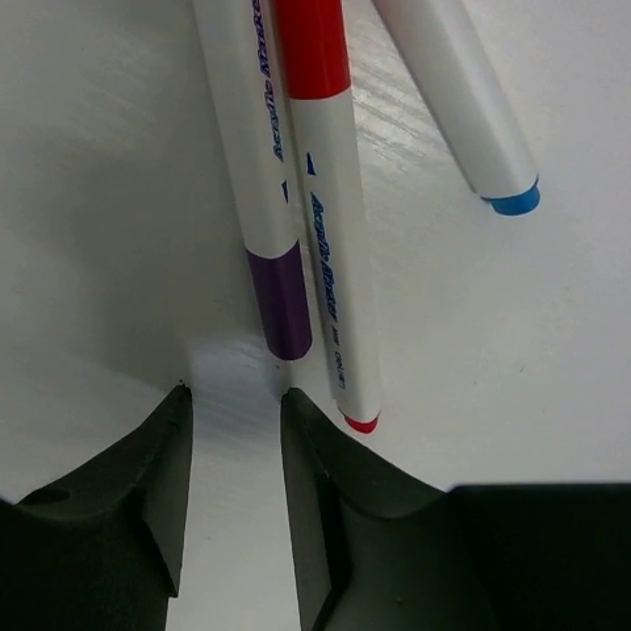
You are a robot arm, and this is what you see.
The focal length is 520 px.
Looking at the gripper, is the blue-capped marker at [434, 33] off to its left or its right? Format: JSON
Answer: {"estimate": "right"}
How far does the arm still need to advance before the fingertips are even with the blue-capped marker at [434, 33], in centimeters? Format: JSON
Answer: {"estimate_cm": 2.6}
